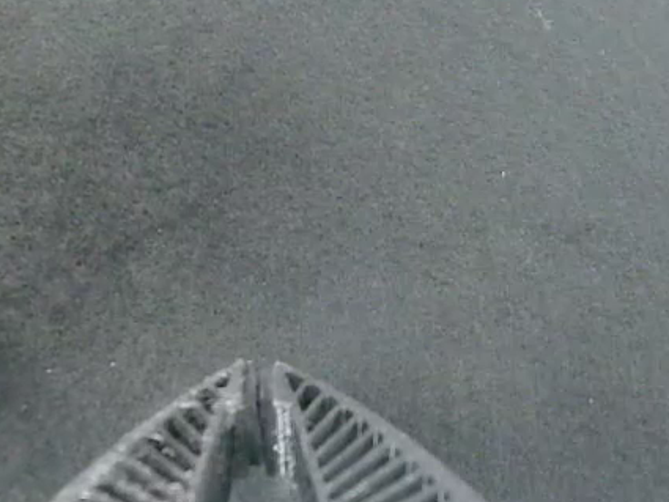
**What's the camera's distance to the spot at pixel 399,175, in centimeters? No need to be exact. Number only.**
22

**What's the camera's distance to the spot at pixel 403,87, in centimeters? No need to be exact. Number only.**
23

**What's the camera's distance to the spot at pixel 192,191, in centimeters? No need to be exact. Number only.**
20

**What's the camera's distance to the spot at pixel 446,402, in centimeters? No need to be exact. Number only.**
19

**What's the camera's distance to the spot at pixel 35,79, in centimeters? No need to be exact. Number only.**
20

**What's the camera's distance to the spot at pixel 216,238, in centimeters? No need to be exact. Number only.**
19

